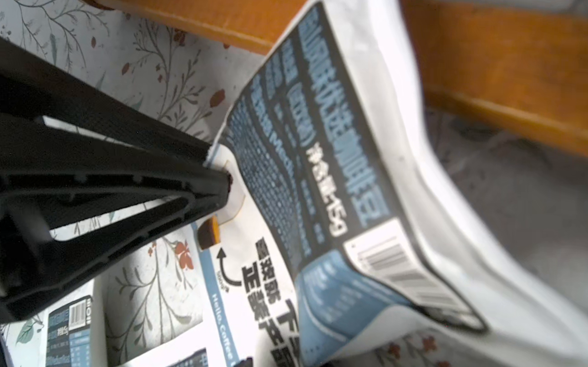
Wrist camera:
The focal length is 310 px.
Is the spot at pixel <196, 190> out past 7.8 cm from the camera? Yep.
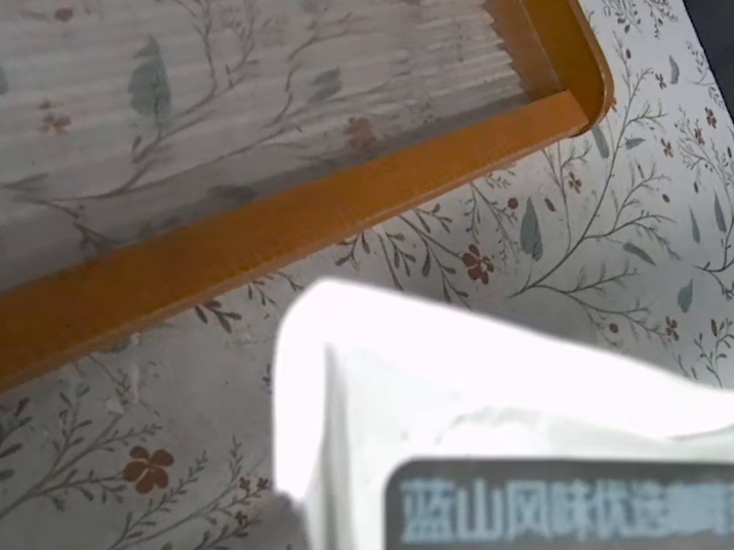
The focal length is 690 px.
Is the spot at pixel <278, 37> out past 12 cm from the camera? Yep.
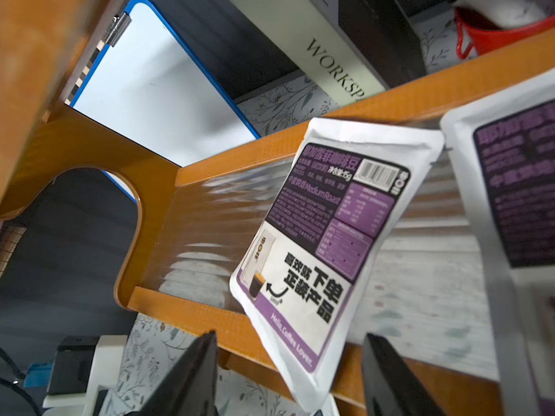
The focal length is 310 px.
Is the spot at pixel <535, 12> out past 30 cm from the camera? Nope.
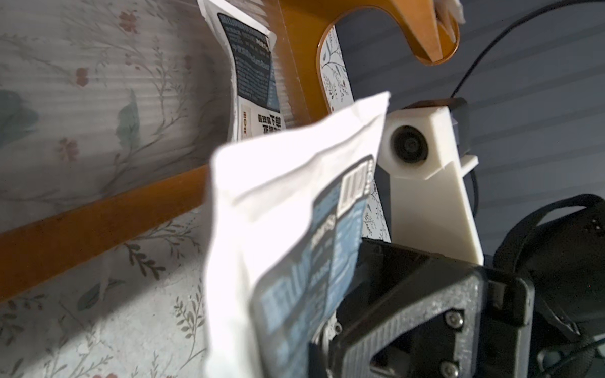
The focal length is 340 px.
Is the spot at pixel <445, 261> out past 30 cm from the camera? Nope.
